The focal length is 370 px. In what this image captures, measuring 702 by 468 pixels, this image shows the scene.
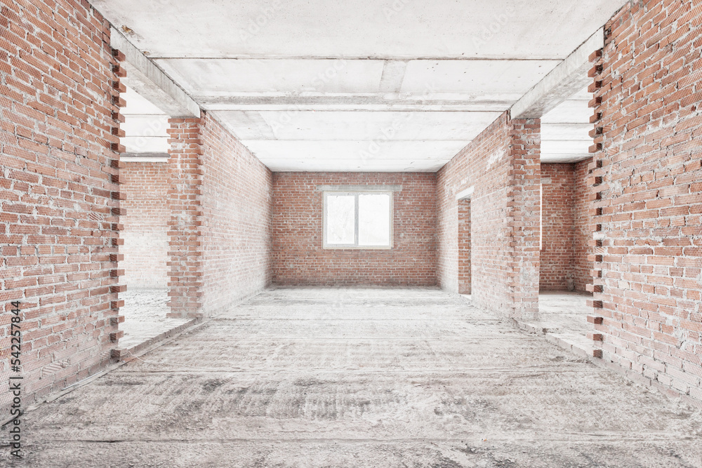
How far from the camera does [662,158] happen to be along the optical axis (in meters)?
2.77

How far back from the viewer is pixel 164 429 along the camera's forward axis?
2215mm

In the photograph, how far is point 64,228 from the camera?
2.87 meters

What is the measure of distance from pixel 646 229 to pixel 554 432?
1.81 metres

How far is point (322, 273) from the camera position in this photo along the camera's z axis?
33.1 feet

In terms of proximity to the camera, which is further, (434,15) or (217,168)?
(217,168)

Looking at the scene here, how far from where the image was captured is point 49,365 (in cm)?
270

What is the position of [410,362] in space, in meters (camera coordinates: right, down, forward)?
(0.56, 1.21, 3.48)

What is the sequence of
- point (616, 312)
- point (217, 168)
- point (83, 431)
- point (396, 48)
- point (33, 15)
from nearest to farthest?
1. point (83, 431)
2. point (33, 15)
3. point (616, 312)
4. point (396, 48)
5. point (217, 168)

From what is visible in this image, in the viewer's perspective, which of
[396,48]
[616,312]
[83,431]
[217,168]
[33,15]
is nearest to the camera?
[83,431]

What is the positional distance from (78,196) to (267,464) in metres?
2.60

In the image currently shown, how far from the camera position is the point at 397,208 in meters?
10.1

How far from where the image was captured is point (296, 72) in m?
4.38

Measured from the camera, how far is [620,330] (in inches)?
125

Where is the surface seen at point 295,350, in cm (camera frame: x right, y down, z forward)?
(-58, 122, 385)

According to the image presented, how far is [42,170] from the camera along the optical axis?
2666 millimetres

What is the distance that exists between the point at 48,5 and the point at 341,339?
3927 millimetres

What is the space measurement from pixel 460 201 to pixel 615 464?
6491 millimetres

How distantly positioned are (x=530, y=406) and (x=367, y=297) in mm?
5242

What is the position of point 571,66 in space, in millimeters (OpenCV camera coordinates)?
(2329, -1770, 3887)

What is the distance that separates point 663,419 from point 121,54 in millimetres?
5268

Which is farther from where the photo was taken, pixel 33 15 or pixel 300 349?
pixel 300 349

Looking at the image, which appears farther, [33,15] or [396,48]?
[396,48]
